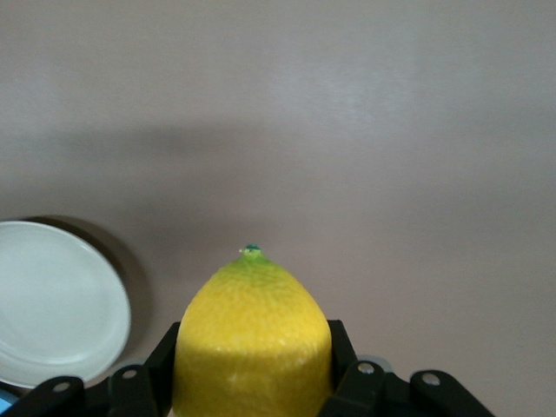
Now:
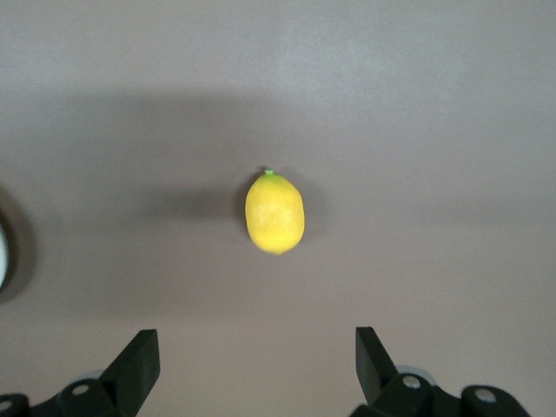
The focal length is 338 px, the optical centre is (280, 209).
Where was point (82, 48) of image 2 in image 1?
[227, 94]
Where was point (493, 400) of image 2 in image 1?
on the gripper
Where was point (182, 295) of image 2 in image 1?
hidden
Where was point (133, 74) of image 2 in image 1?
[276, 115]
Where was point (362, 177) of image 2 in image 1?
[506, 196]
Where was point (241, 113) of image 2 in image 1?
[383, 143]
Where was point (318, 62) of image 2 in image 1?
[461, 86]
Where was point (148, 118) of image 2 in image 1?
[290, 157]
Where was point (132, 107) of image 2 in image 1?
[275, 147]
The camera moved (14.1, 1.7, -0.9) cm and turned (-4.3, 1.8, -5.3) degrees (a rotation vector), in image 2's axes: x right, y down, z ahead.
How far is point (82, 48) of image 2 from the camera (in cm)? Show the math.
Match in image 1: (227, 94)
Lens distortion: small
Without the rotation = (227, 94) rotated by (4.3, -1.8, 5.3) degrees = (227, 59)
Shift in x = 227 − 82 = 145 px
Pixels from centre = 227 − 280 = -53 px
Depth = (focal length × move right − pixels from centre × move ahead) ÷ shift = (338 × 14.1 − (-53) × (-0.9)) ÷ 145 = (4765.8 − 47.7) ÷ 145 = 4718.1 ÷ 145 = 32.5 cm
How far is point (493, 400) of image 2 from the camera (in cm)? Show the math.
Match in image 1: it moves with the camera, so can't triangulate
Estimated depth ≈ 9.2 cm
